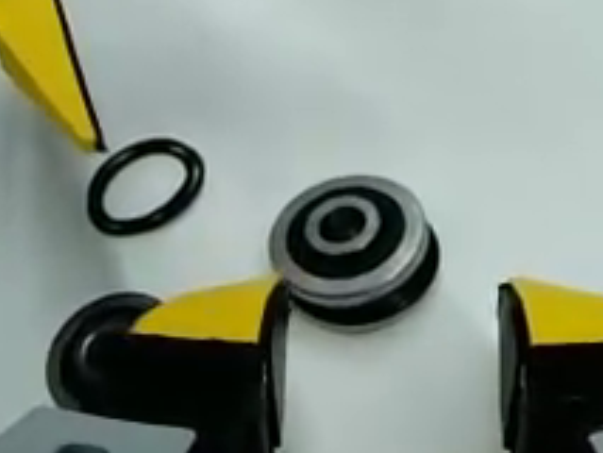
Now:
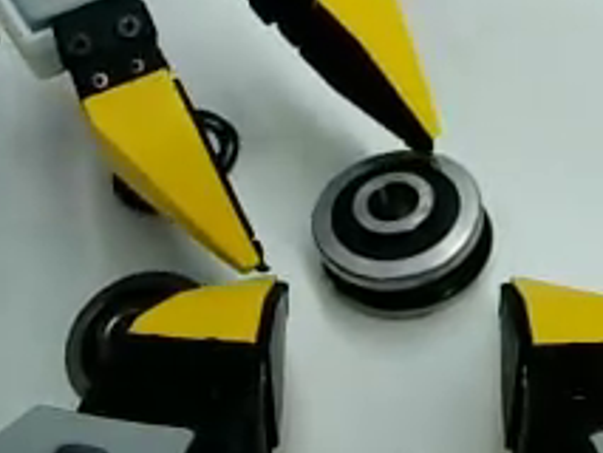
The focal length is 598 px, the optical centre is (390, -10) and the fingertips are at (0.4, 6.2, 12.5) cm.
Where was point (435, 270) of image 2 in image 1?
[383, 286]
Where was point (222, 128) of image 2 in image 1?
[187, 156]
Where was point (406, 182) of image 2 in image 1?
[354, 206]
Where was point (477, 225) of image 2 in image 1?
[422, 243]
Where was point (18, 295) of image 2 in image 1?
[5, 316]
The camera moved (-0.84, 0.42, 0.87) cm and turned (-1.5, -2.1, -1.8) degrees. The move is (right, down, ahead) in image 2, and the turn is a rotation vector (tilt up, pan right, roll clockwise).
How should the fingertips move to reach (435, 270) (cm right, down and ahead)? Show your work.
Same point in image 1: (383, 286)
Lens distortion: too large to triangulate
Depth ≈ 12.3 cm
Right of the camera ≈ 1.0 cm
Down from the camera ≈ 6.2 cm
Offset = (right, down, depth) - fingertips = (1.0, 6.2, 12.3) - (0.4, 6.2, 12.5) = (0.6, 0.0, -0.2) cm
Would the fingertips close on that exact spot? yes
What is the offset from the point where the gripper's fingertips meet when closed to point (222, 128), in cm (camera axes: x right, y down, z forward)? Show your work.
Same point in image 1: (187, 156)
Lens distortion: too large to triangulate
Depth ≈ 19.9 cm
Right of the camera ≈ -5.9 cm
Down from the camera ≈ 4.8 cm
Offset = (right, down, depth) - fingertips = (-5.9, 4.8, 19.9) - (0.4, 6.2, 12.5) = (-6.3, -1.4, 7.4) cm
Would the fingertips close on that exact spot? no
